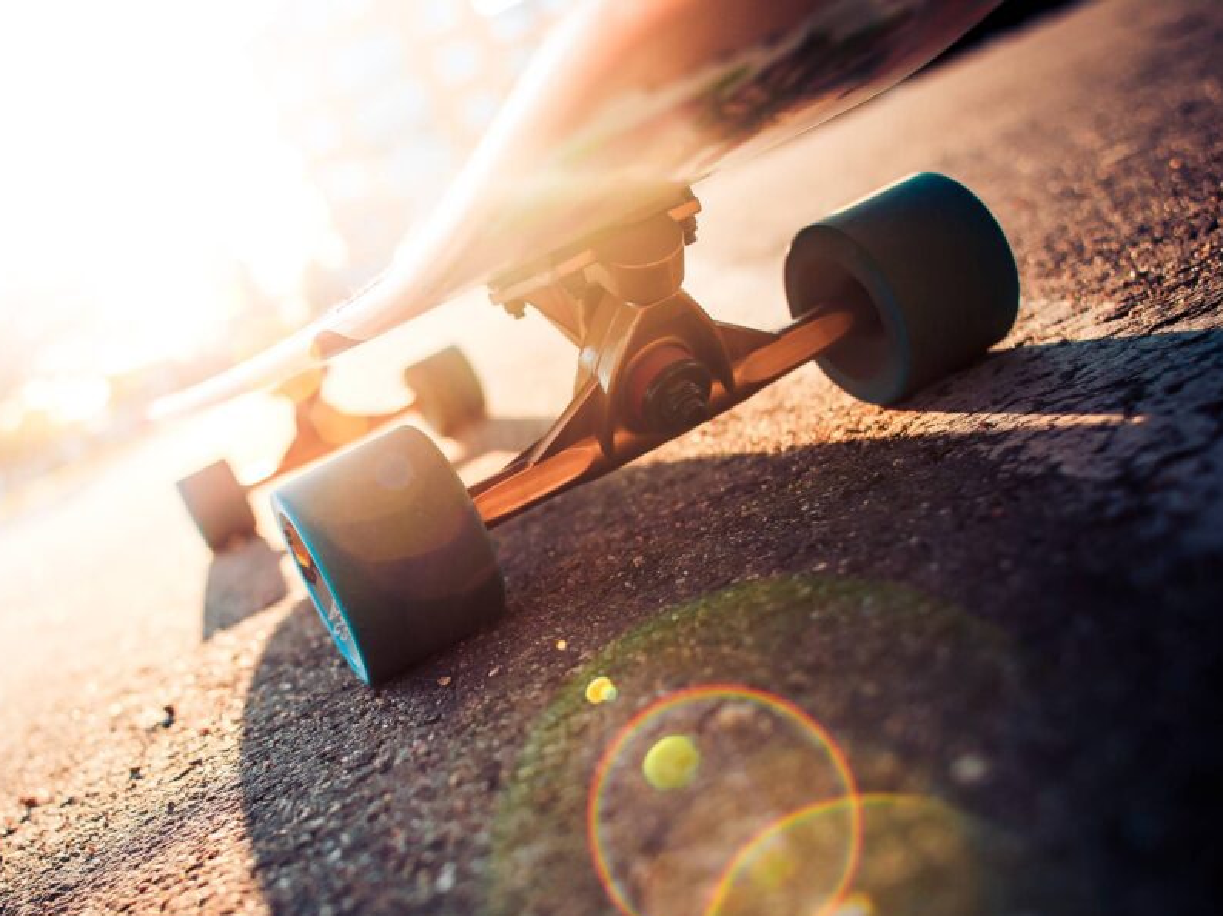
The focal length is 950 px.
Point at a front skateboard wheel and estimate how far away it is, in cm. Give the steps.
Position in the image: (392, 550)
Edge pixels: (344, 453), (436, 651)
Apparent size = √((436 - 344)² + (651 - 453)²) = 218 px
Actual size ≈ 5.9 cm
Distance = focal length × actual size / apparent size = 950 × 5.9 / 218 = 25.7 cm
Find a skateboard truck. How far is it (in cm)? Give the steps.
Position in the image: (638, 394)
Edge pixels: (304, 578), (985, 211)
Apparent size = √((985 - 304)² + (578 - 211)²) = 774 px
Actual size ≈ 23.0 cm
Distance = focal length × actual size / apparent size = 950 × 23.0 / 774 = 28.2 cm
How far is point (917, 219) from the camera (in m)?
0.293
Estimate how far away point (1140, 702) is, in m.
0.166
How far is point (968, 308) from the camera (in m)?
0.296
